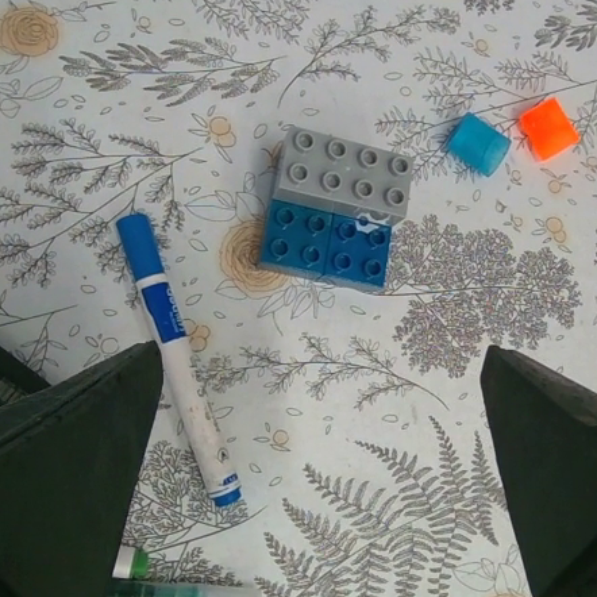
The blue-capped marker at pixel (135, 230) appears at a camera distance of 27.4 cm.
The real-world width of the orange cap at pixel (544, 124) is close to 2.6 cm.
